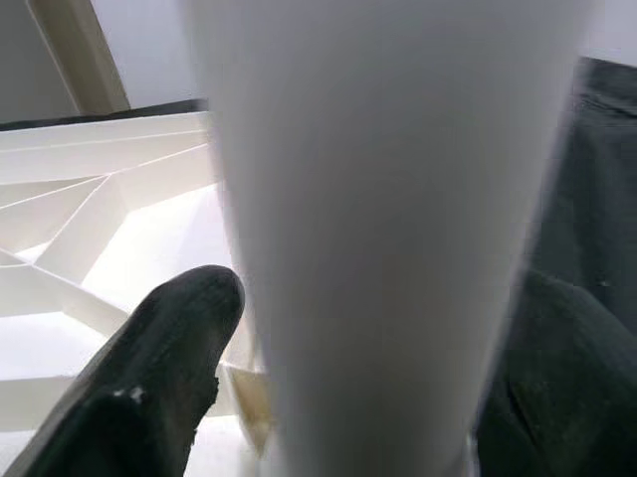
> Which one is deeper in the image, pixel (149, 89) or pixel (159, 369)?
pixel (149, 89)
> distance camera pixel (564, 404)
around 66 millimeters
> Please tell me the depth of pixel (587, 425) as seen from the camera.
around 62 millimeters
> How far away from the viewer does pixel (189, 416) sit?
around 71 millimeters
